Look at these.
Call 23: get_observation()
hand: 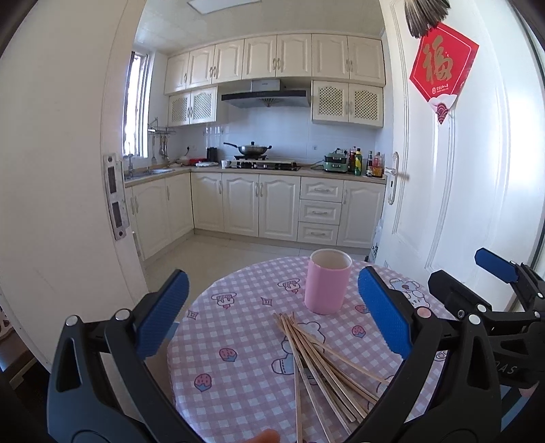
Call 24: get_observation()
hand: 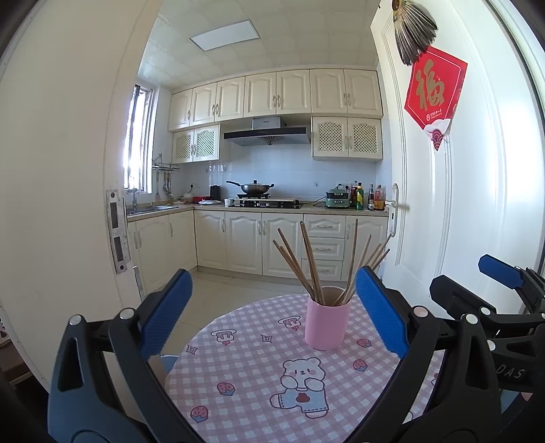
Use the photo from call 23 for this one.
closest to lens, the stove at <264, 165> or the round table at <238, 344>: The round table
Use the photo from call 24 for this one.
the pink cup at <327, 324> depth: 0.32 m
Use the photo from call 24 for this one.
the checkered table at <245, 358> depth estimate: 0.31 m
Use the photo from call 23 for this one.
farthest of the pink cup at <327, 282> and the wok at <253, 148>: The wok
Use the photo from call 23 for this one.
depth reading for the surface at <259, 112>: 2.32 m
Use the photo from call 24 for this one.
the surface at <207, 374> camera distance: 0.26 m
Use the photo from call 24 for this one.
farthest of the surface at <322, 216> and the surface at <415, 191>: The surface at <322, 216>
